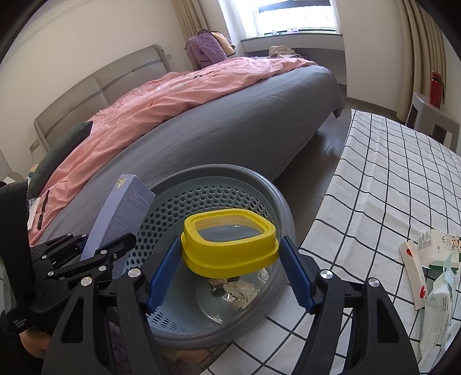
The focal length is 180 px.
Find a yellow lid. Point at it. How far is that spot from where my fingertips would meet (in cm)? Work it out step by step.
Where the fingertips would meet: pixel (232, 242), depth ~ 12.9 cm
Yellow lid: pixel (219, 258), depth ~ 9.9 cm
Ahead = object depth - fingertip depth = 9.9 - 12.9 = -3.0 cm
Right of the fingertips ~ -0.7 cm
Down from the fingertips ~ 0.2 cm
Straight-line distance = sqrt(ahead**2 + right**2 + down**2) = sqrt((-3.0)**2 + (-0.7)**2 + 0.2**2) = 3.1 cm
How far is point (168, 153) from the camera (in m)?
0.35
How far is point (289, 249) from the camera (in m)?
0.10
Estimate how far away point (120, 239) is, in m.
0.15
